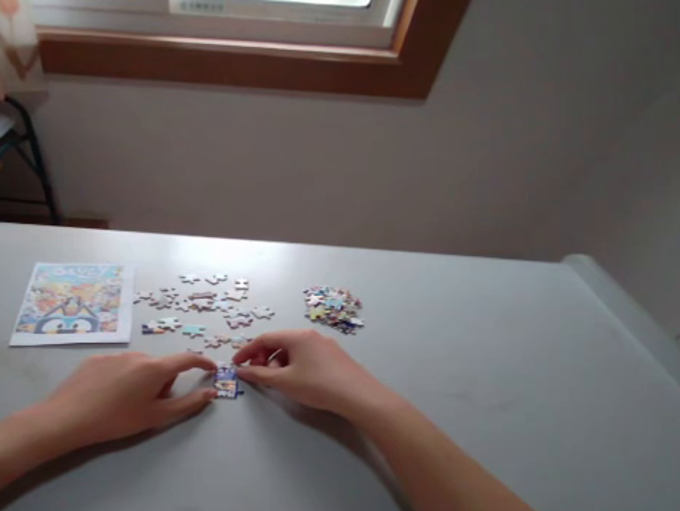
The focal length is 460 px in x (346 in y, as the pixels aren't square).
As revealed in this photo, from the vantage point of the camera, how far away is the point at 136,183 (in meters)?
1.316

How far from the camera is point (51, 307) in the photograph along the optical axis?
0.392 m

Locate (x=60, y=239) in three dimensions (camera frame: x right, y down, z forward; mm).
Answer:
(-325, -30, 502)

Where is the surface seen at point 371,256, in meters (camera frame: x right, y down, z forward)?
(0.034, 0.005, 0.584)

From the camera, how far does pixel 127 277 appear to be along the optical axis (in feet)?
1.505

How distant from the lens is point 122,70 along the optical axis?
1.116 meters

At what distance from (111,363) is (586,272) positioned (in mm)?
550

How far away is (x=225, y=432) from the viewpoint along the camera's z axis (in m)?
0.310

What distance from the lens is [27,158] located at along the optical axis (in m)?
1.065

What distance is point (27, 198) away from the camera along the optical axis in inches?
43.23

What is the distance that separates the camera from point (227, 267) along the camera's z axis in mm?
510

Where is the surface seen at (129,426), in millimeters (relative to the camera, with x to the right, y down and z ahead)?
(-138, 150, 269)

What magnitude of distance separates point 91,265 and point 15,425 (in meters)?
0.279

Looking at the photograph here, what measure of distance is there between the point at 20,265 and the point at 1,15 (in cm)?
90.1

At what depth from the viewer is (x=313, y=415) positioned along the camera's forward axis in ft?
1.142
